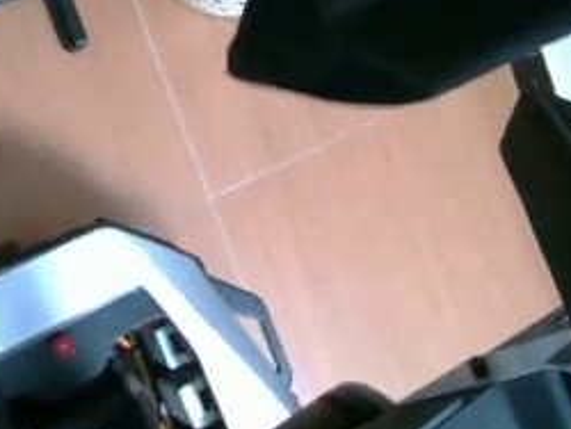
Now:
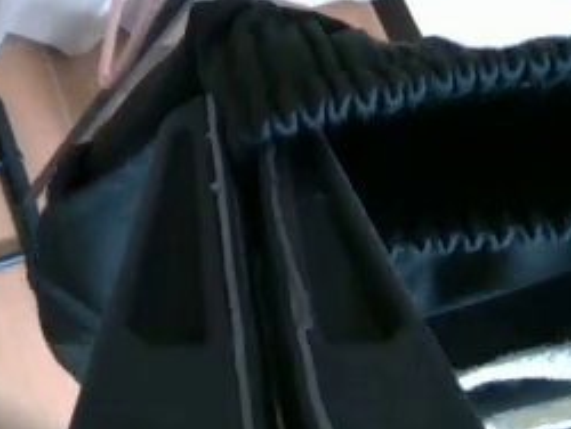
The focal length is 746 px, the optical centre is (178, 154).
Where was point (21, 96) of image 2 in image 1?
out of view
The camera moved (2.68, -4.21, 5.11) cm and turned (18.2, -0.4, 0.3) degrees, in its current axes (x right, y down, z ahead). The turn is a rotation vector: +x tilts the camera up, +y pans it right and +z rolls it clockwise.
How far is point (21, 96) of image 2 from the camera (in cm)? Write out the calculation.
Same point in image 1: out of view, so can't triangulate
Estimated depth ≈ 130.2 cm
